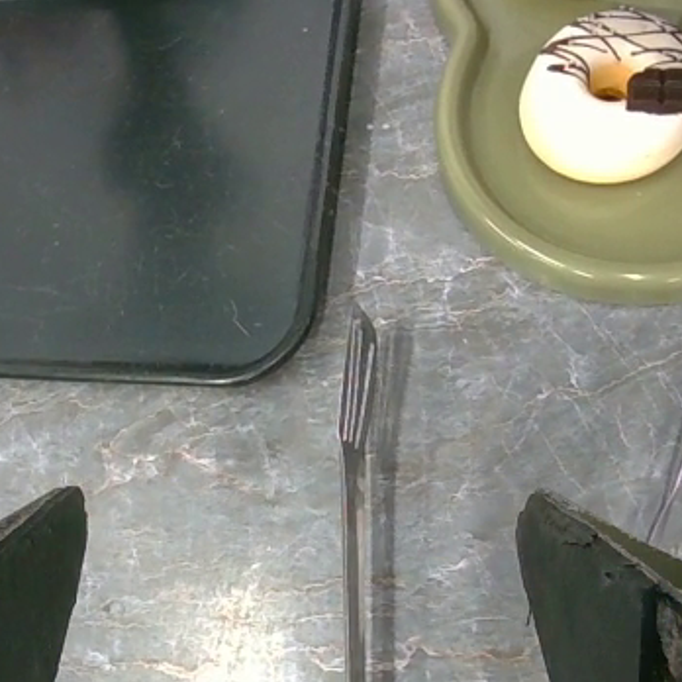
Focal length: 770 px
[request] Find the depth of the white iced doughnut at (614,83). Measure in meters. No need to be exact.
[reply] 0.29
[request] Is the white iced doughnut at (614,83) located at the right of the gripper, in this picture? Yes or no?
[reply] Yes.
